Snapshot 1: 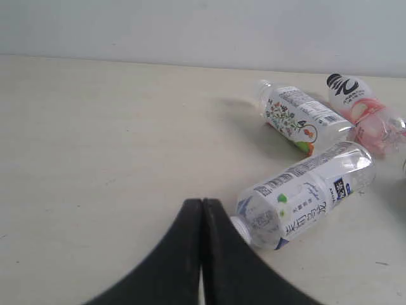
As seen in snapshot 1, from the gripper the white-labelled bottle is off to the right.
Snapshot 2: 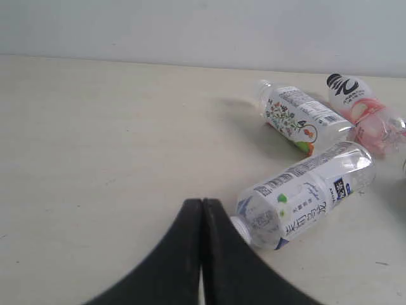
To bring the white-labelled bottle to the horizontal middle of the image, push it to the left.
